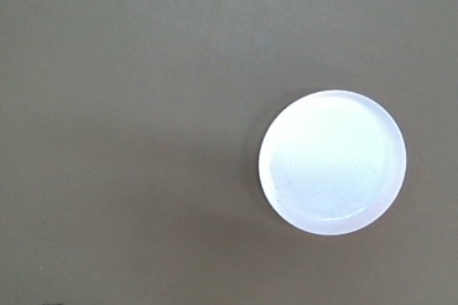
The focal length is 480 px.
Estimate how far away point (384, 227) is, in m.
0.632
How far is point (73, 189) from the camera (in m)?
0.619
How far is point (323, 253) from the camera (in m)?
0.638
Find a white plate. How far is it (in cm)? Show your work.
Location: (333, 153)
Endpoints: (259, 163), (405, 163)
Span in pixels = 405 - 259 = 146 px
True span: about 18.2 cm
Distance = focal length * true span / span in pixels = 480 * 18.2 / 146 = 59.8 cm
